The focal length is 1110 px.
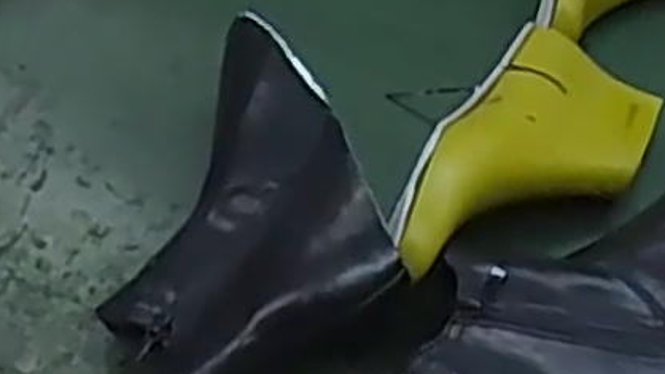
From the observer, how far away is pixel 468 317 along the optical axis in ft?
1.86

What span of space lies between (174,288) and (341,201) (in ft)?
0.33

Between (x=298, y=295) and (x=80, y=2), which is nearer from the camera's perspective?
(x=298, y=295)

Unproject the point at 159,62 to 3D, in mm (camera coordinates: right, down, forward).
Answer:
(-120, -86, 783)

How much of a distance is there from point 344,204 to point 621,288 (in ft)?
0.49

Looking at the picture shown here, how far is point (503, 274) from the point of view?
57.6 cm

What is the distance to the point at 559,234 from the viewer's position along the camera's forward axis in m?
0.66

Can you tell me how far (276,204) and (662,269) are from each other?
0.20 metres

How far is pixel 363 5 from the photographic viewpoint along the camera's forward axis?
850 mm

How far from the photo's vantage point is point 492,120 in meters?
0.65

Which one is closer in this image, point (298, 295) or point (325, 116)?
point (298, 295)

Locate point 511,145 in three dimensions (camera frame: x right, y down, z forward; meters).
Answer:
(0.102, -0.023, 0.631)

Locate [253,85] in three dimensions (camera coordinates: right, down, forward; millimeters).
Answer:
(-45, -58, 643)

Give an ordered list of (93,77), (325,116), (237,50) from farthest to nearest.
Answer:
1. (93,77)
2. (237,50)
3. (325,116)

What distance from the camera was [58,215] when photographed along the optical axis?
2.219 feet

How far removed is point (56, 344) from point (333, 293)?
6.67 inches

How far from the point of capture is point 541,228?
0.67m

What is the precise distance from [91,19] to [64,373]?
315 mm

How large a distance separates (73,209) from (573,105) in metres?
0.31

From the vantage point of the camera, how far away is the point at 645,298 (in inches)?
22.38

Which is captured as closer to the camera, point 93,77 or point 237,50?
point 237,50

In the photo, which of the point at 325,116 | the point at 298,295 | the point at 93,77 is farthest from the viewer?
the point at 93,77

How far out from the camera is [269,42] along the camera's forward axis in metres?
0.64
